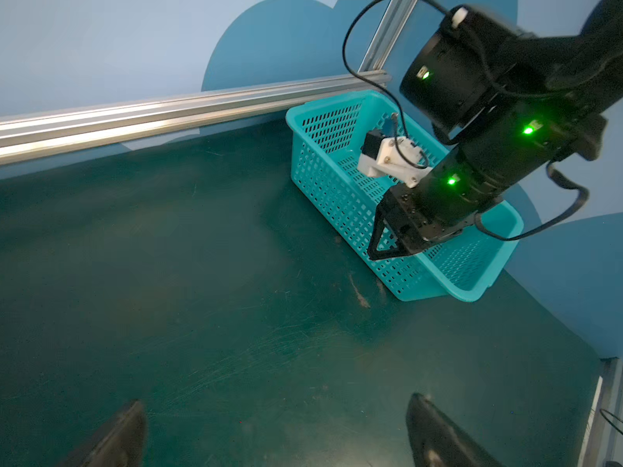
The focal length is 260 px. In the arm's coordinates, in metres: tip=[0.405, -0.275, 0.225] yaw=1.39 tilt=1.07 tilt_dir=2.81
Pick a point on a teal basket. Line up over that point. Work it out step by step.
Teal basket: at (459, 266)
Where the gripper would land: (217, 414)
Offset right in the image ≈ 0.327 m
Offset up in the image ≈ 0.173 m
Image right, in the arm's axes = (cos(yaw), sin(yaw)) = (cos(1.39), sin(1.39)) = (0.180, 0.984)
Image up, in the arm's axes = (-sin(yaw), cos(yaw)) = (-0.984, 0.180)
Move = offset right × image right + offset up × image up = 0.327 × (0.180, 0.984) + 0.173 × (-0.984, 0.180) = (-0.111, 0.353) m
New position = tip + move = (0.405, -0.275) + (-0.111, 0.353) = (0.294, 0.078) m
Distance to move = √((-0.111)² + 0.353²) = 0.370 m
Lined up to begin with (within 0.02 m)? 0.370 ≥ 0.02, so no
